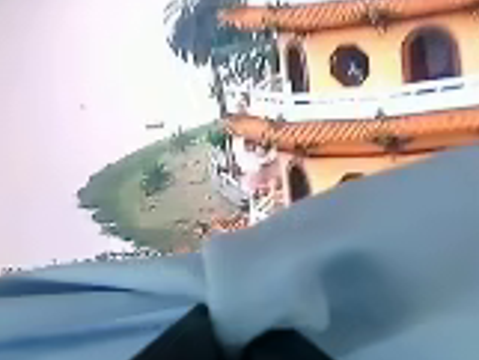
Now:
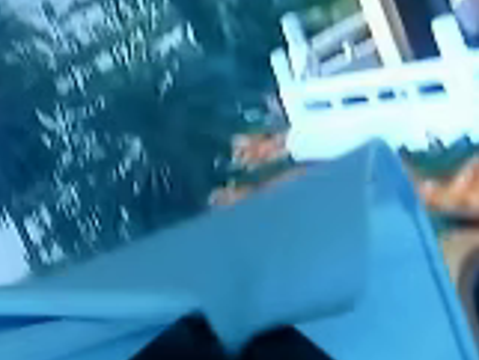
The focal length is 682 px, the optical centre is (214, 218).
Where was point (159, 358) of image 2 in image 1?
on the gripper
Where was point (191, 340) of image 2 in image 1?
on the gripper
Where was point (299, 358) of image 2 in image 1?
on the gripper
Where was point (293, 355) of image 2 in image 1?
on the gripper
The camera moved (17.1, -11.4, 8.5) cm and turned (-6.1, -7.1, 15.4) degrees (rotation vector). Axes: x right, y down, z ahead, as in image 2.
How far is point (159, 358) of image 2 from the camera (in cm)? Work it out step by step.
Match in image 1: it moves with the camera, so can't triangulate
Depth ≈ 12.3 cm
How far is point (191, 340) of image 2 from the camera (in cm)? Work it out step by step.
Match in image 1: it moves with the camera, so can't triangulate
Depth ≈ 13.2 cm
